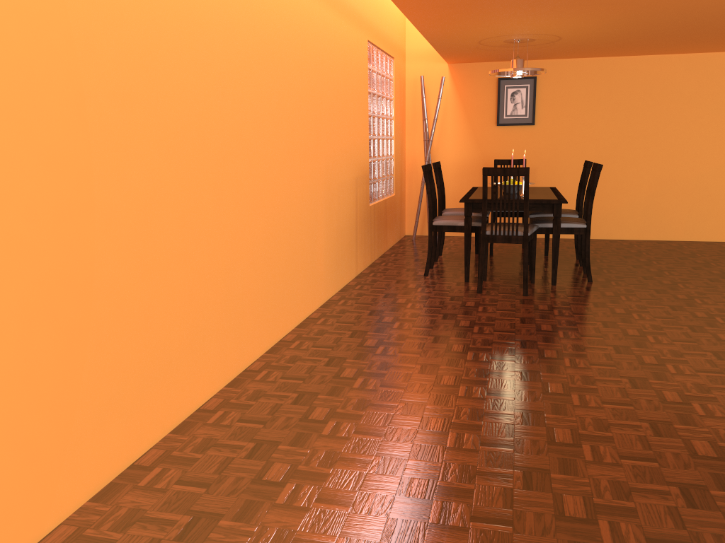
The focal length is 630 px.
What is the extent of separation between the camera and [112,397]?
71.4 inches

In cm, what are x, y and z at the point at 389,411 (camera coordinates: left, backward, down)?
(-10, -227, 51)

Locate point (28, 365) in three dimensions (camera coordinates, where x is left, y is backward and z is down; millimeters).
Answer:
(794, -1494, 223)

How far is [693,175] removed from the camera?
5869 millimetres

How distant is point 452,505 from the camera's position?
1.68 meters

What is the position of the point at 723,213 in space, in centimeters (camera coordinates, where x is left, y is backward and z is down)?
(-338, -587, -54)

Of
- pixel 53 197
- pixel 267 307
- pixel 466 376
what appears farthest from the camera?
pixel 267 307

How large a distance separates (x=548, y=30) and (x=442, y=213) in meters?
1.54

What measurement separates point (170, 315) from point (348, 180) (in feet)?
7.83

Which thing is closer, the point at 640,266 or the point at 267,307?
the point at 267,307

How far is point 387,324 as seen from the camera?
3.37 metres

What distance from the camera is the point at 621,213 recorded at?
6.08 m

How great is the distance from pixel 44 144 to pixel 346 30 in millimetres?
2968

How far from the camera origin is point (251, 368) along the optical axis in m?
2.73

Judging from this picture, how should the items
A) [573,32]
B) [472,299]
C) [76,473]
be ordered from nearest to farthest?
[76,473]
[472,299]
[573,32]

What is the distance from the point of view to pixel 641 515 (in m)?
1.62

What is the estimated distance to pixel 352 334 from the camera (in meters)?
3.19

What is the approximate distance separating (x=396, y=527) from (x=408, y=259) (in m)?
3.76

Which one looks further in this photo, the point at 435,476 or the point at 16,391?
the point at 435,476

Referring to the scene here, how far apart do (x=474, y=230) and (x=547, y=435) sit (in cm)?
249

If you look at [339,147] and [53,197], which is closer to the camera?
[53,197]

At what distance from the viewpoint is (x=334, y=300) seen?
3887 mm

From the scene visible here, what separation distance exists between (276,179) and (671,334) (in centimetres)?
209
